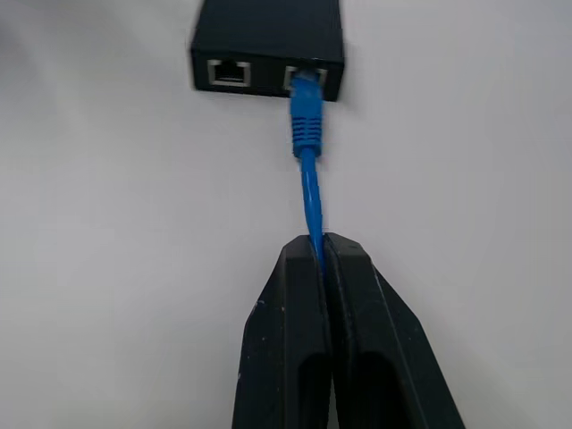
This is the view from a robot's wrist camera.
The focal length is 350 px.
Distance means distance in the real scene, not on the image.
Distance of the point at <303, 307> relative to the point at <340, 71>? The direct distance between the point at <340, 71> and the point at <303, 307> works out to 9.6 cm.
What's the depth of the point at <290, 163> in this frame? Seen from the camera, the point at <290, 163> lies at a depth of 12.4 cm.
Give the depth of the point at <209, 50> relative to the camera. The point at <209, 50> appears at a camera distance of 12.2 cm.
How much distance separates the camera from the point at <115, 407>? The estimated depth of the point at <115, 407> from the camera is 8.6 cm.
